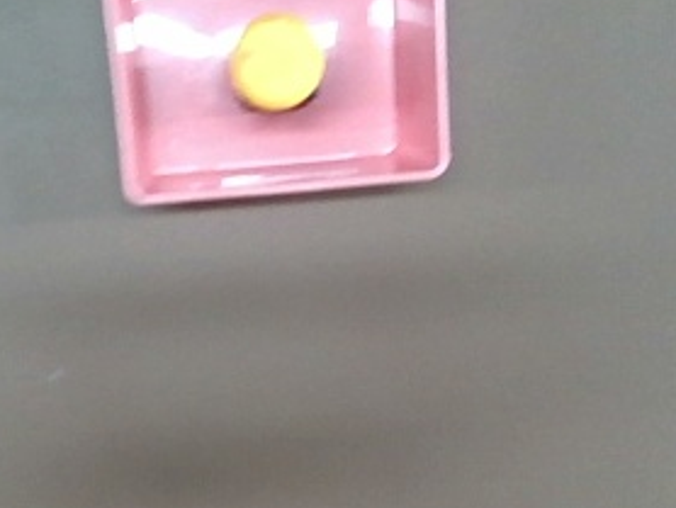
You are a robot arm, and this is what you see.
**How wide does the hand have to open to take the yellow button @ (278, 59) in centimeters? Spell it out.**
four centimetres

**What distance is the yellow button @ (278, 59) from the camera at in centimeters? Spell it out.**
thirty-nine centimetres

